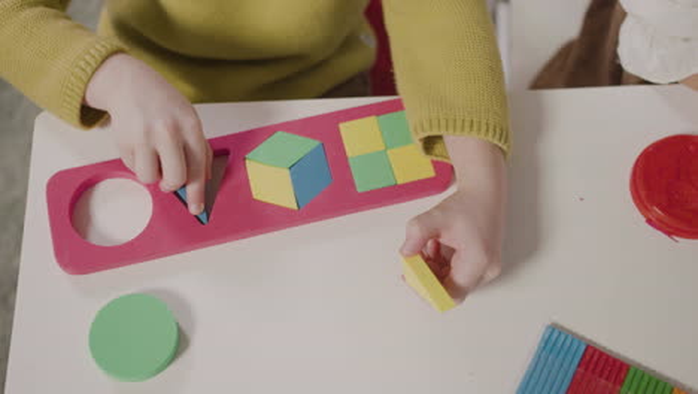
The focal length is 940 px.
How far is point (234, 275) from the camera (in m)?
0.70
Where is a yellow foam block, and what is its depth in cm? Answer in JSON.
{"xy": [425, 282], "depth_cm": 66.5}
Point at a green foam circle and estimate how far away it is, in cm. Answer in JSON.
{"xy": [133, 338], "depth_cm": 66.9}
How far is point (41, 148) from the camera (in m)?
0.76
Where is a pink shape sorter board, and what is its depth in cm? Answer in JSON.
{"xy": [228, 199], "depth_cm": 72.0}
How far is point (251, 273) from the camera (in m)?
0.70
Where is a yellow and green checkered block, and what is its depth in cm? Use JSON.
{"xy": [384, 152], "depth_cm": 74.2}
